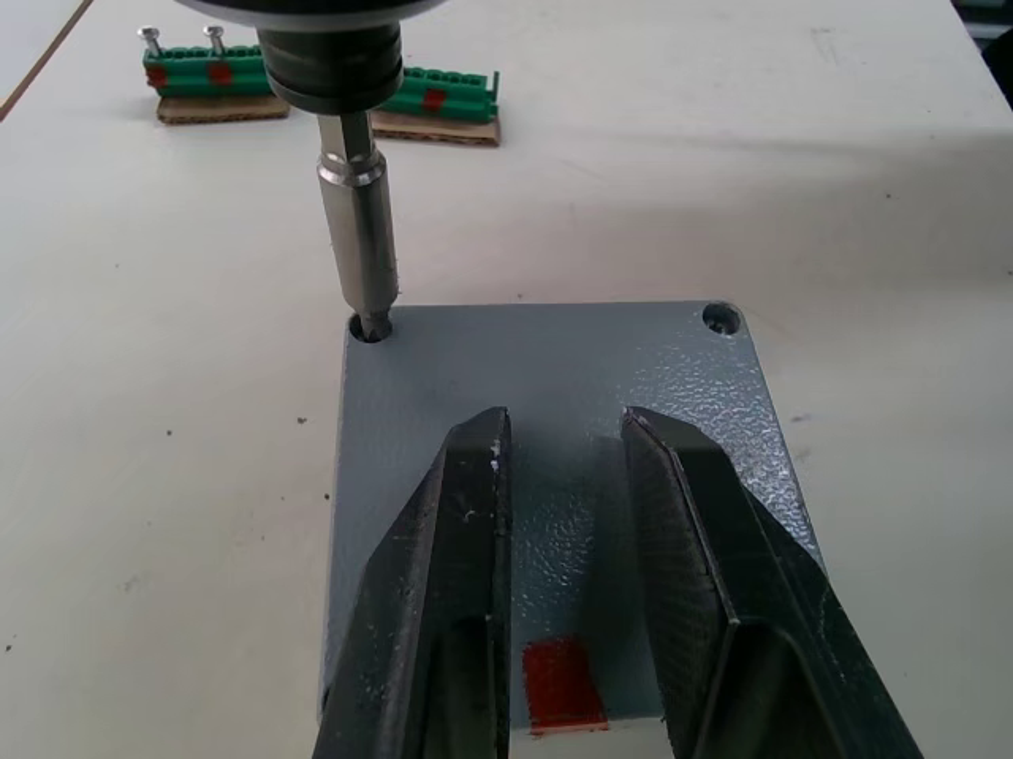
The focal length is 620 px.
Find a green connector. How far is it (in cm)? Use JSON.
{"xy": [431, 94], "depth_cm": 21.4}
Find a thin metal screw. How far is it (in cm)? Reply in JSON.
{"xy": [146, 32], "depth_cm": 19.8}
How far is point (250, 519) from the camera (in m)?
0.145
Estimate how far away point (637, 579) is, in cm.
9.0
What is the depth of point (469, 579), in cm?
6.1
